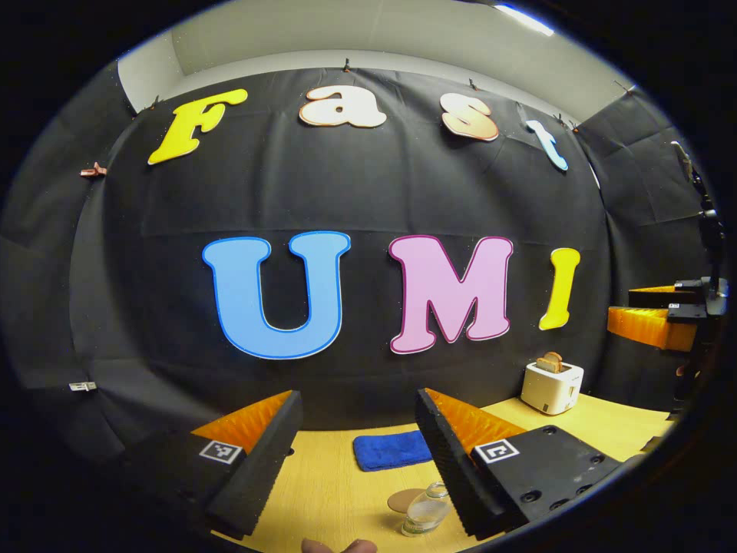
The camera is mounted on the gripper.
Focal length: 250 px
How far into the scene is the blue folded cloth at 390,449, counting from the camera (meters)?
0.485 meters
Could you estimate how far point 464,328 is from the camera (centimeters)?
59.6 centimeters
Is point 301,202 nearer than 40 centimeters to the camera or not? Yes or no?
no
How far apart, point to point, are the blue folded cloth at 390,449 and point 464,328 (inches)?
16.1 inches
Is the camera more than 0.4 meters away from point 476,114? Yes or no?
yes
